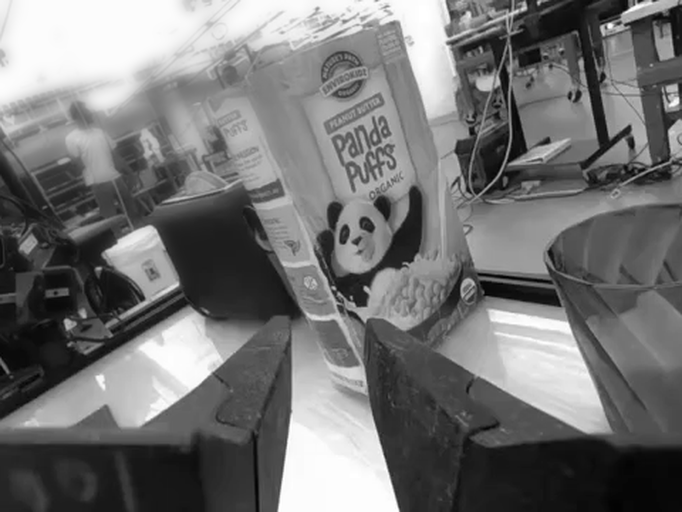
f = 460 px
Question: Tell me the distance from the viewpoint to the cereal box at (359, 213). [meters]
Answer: 0.357 m.

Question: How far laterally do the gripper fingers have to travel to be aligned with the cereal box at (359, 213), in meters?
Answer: Right by 0.045 m.

